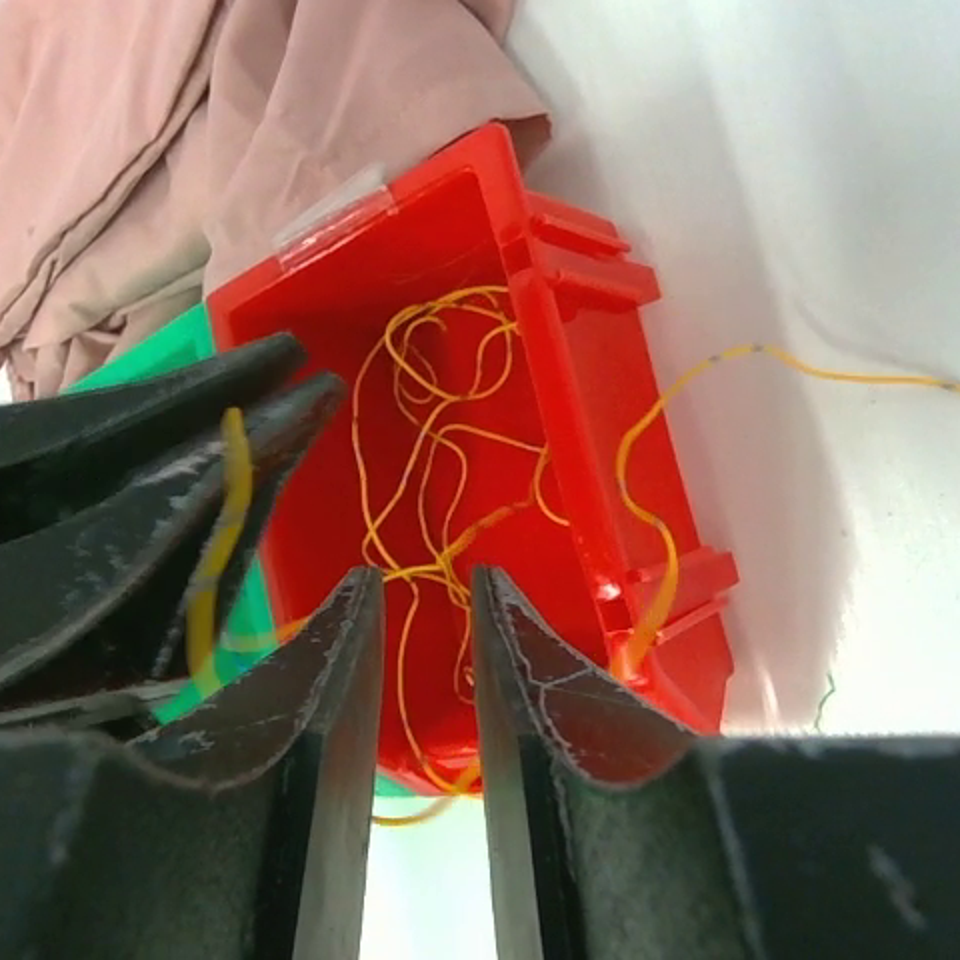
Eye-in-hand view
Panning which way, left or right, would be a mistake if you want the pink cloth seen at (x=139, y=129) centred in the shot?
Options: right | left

right

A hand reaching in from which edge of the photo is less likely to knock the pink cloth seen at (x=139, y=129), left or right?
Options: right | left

right

